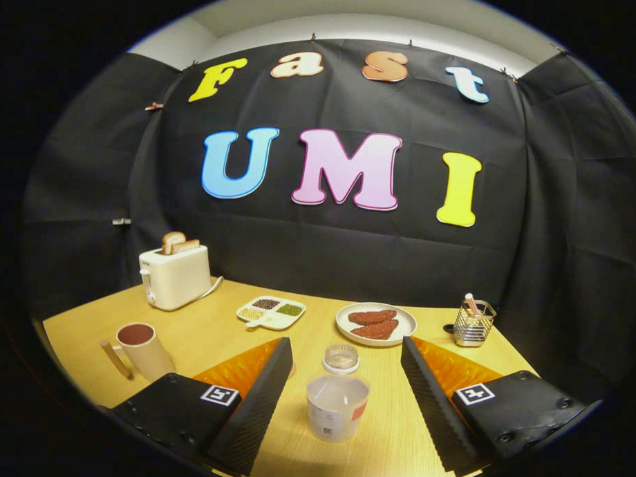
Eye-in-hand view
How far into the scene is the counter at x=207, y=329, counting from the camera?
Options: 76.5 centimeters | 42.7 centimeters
42.7 centimeters
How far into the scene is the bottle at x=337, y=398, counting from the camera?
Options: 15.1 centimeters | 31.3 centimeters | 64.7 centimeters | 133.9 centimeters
15.1 centimeters
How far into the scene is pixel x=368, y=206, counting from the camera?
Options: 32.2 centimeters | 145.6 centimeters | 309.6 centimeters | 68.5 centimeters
68.5 centimeters
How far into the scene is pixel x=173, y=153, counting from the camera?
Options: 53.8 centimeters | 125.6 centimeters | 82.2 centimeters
82.2 centimeters
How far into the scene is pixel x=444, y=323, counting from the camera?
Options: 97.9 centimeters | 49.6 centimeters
49.6 centimeters
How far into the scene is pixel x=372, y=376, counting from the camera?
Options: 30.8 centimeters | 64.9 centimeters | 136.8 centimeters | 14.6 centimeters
30.8 centimeters
